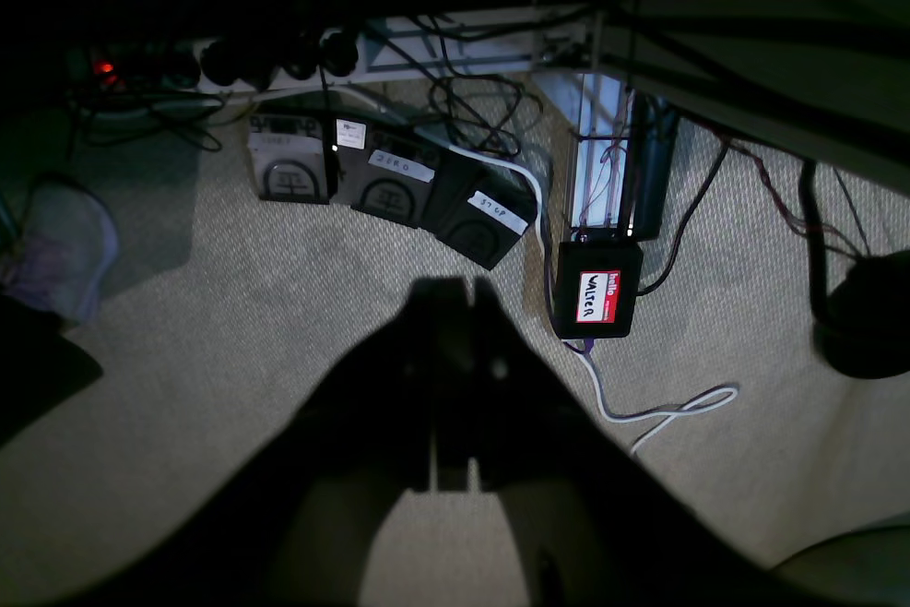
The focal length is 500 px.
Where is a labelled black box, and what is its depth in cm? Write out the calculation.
Location: (598, 290)
Edge pixels: (598, 241), (598, 337)
Apparent span = 337 - 241 = 96 px
Real span ≈ 11.5 cm
Depth = focal length × real span / apparent span = 500 × 11.5 / 96 = 59.9 cm
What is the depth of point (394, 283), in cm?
64.9
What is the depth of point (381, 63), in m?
0.466
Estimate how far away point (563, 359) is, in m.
0.718
